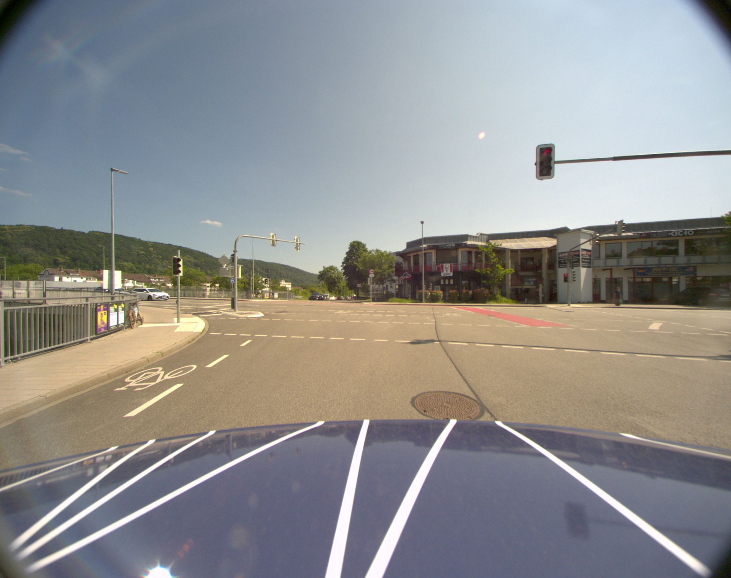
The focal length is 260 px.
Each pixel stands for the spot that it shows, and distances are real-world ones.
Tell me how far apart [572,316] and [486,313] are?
168 inches

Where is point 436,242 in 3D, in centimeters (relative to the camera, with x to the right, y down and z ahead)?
(937, -668, 3466)

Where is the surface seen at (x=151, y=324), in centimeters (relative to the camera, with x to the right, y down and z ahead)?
(-1036, 154, 1231)

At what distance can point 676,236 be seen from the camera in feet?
86.9

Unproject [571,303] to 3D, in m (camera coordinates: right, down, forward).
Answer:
(21.34, 1.24, 26.77)

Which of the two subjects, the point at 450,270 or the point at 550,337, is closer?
the point at 550,337

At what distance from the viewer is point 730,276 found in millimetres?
30239

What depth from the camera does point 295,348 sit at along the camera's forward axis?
7.25 m

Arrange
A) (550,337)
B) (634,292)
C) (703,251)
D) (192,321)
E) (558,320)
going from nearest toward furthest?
1. (550,337)
2. (558,320)
3. (192,321)
4. (634,292)
5. (703,251)

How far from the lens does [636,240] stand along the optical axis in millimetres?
28590

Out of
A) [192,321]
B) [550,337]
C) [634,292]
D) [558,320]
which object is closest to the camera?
[550,337]

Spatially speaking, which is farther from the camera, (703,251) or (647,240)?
(703,251)

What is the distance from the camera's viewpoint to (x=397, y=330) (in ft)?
33.0

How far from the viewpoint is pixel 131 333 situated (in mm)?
9761

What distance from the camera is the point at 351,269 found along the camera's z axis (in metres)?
51.6

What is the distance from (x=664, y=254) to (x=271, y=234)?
155 ft

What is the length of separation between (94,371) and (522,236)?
132ft

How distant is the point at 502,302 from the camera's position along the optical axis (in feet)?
90.4

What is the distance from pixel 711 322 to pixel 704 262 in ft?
77.1

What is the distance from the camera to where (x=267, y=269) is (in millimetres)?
36328

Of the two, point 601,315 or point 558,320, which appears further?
point 601,315

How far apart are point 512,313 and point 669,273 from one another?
2499 cm

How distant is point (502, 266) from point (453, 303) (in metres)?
9.87
